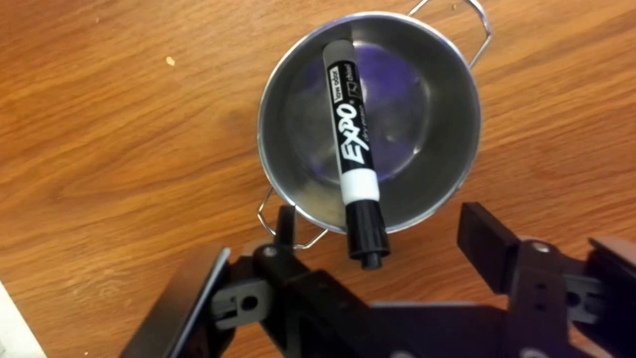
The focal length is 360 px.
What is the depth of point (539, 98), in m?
0.22
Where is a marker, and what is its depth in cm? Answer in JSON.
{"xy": [354, 134], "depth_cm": 17.5}
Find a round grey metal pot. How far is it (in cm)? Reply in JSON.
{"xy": [449, 120], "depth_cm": 19.4}
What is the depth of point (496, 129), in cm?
22.5
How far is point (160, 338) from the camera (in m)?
0.08
